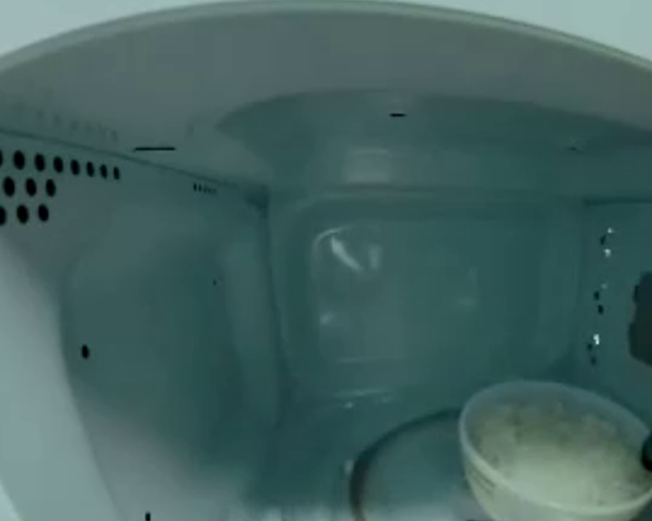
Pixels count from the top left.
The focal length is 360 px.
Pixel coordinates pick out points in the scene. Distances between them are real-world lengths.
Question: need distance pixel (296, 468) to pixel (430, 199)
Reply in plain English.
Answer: Best guess: 224 millimetres.

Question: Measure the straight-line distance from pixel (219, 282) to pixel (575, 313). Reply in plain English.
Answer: It's about 305 millimetres.

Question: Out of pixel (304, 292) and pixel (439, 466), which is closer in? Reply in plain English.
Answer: That's pixel (439, 466).

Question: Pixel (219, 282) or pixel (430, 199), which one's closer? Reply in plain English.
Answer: Pixel (219, 282), I think.

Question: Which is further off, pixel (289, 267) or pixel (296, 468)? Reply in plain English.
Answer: Pixel (289, 267) sits farther back.

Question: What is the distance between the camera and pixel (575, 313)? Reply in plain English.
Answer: Close to 292 millimetres.

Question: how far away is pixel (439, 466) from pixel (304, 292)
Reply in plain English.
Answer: Best guess: 171 millimetres.

